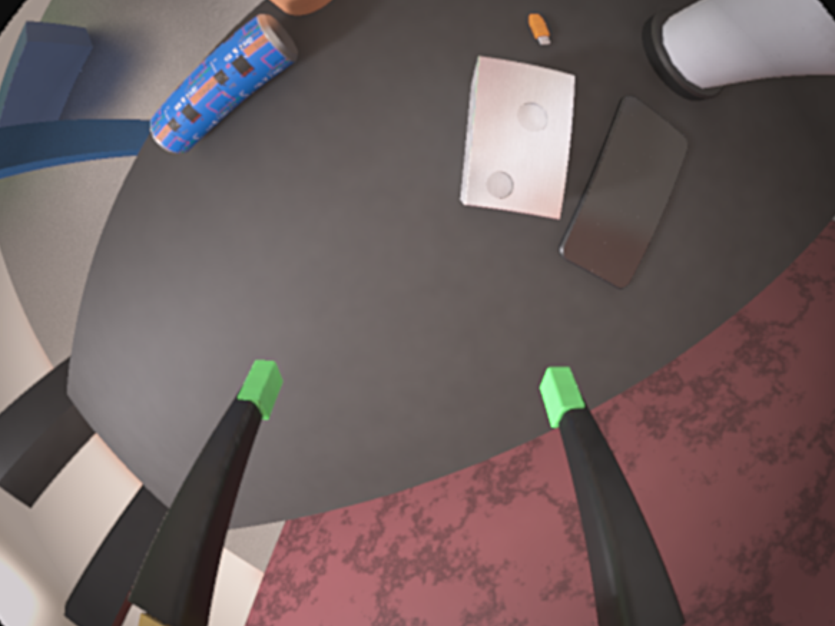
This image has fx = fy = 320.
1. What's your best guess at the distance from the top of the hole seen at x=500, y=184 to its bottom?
About 0.4 inches.
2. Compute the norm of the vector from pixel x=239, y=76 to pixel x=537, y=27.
About 8.8 inches.
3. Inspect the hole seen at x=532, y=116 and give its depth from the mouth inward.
About 0.2 inches.
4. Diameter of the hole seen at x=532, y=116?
About 0.7 inches.
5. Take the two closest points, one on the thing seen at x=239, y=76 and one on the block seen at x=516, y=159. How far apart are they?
About 5.3 inches.
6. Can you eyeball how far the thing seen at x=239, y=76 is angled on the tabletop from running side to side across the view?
About 26 degrees.
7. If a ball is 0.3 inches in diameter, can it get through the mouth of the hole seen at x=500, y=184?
Yes.
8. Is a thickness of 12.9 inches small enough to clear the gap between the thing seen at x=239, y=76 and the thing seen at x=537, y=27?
No.
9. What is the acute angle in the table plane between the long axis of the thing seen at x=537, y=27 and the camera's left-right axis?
About 73 degrees.
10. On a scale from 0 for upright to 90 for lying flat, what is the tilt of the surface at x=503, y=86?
About 90 degrees.
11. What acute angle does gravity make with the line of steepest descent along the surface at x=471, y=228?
About 90 degrees.
